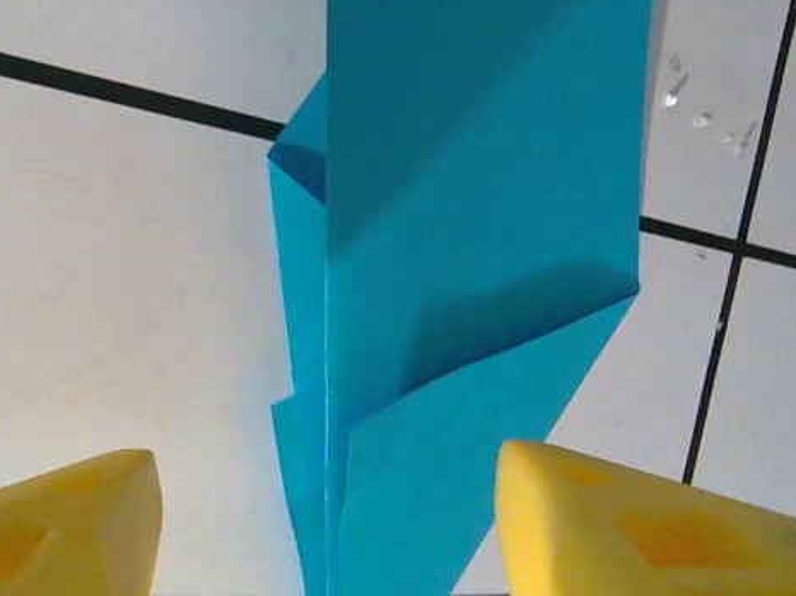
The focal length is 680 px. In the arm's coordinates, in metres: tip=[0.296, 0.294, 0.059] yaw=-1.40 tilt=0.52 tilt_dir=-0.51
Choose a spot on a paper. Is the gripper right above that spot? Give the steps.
Paper: pixel (482, 161)
Spot straight below the gripper: (244, 388)
Error right in the image ≈ 0.048 m
Error up in the image ≈ 0.045 m
Image right, in the arm's axes = (cos(yaw), sin(yaw)) = (cos(-1.40), sin(-1.40)) = (0.170, -0.985)
Image up, in the arm's axes = (-sin(yaw), cos(yaw)) = (0.985, 0.170)
Move = error right × image right + error up × image up = 0.048 × (0.170, -0.985) + 0.045 × (0.985, 0.170) = (0.052, -0.040) m
Goal = tip + move = (0.296, 0.294) + (0.052, -0.040) = (0.348, 0.254) m
Length of the move = √(0.052² + (-0.040)²) = 0.066 m
Lined up (within 0.02 m)? 0.066 ≥ 0.02, so no
